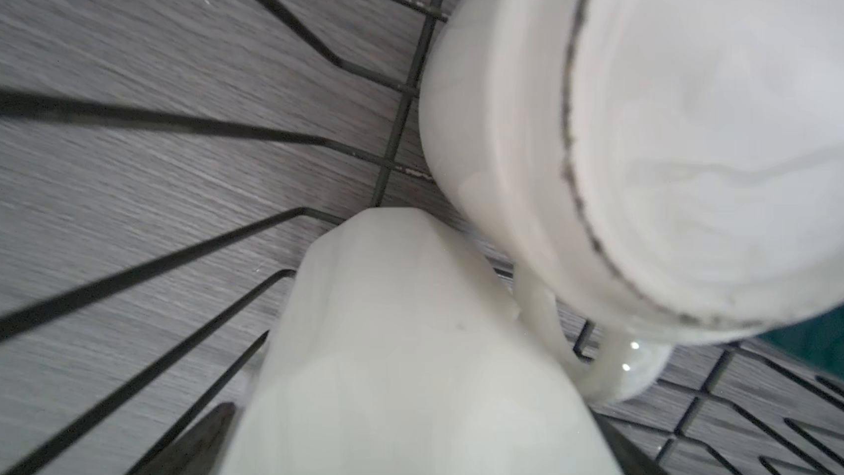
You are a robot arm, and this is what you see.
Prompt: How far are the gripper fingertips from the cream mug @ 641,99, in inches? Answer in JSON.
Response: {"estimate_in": 3.6}

